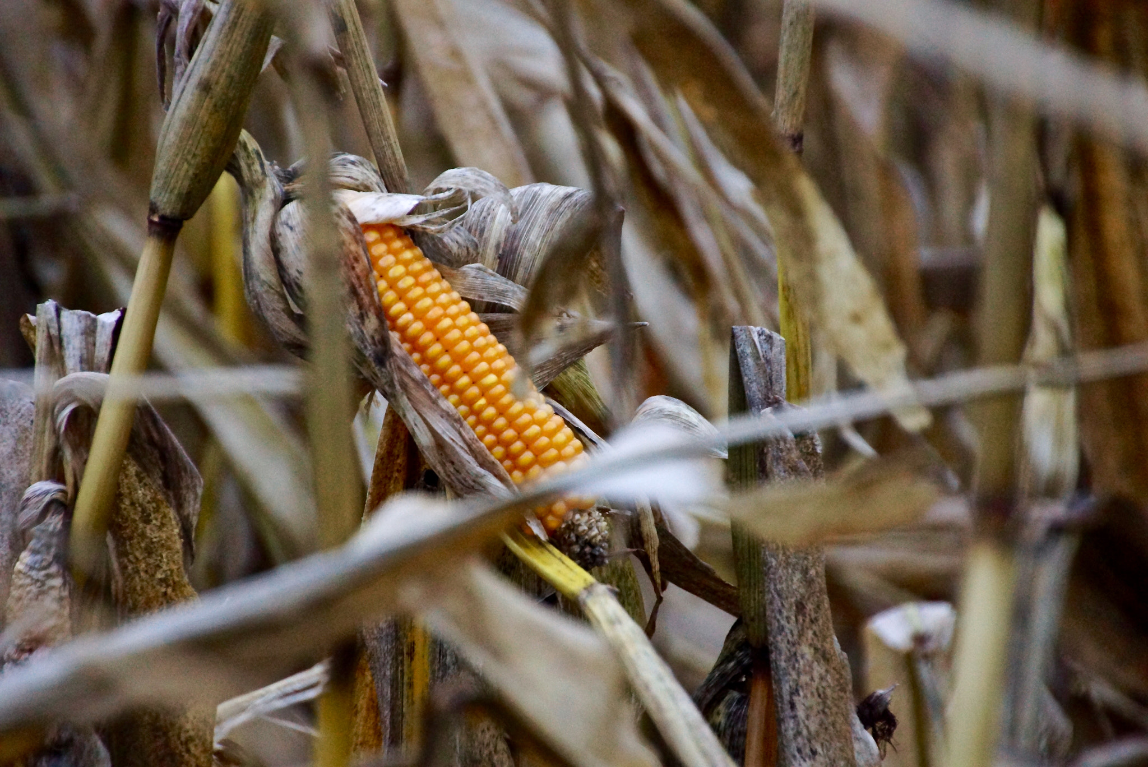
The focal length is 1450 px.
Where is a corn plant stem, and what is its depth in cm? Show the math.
Position in the image: (115, 406)
Endpoints: (77, 579), (166, 221)
Apparent size = sqrt((166 - 77)^2 + (579 - 221)^2) = 369 px
Real size: about 16.5 cm
Depth = focal length * real size / apparent size = 1450 * 16.5 / 369 = 64.8 cm
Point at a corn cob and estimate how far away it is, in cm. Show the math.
Position in the image: (468, 366)
Endpoints: (363, 226), (577, 507)
Apparent size = sqrt((577 - 363)^2 + (507 - 226)^2) = 353 px
Real size: about 16.0 cm
Depth = focal length * real size / apparent size = 1450 * 16.0 / 353 = 65.7 cm
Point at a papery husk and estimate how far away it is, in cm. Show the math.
Position in the image: (141, 450)
Endpoints: (54, 386), (199, 510)
Apparent size = sqrt((199 - 54)^2 + (510 - 386)^2) = 191 px
Real size: about 9.0 cm
Depth = focal length * real size / apparent size = 1450 * 9.0 / 191 = 68.3 cm
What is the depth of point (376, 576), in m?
0.446
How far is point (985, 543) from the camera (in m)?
0.464
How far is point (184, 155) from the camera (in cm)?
63.1
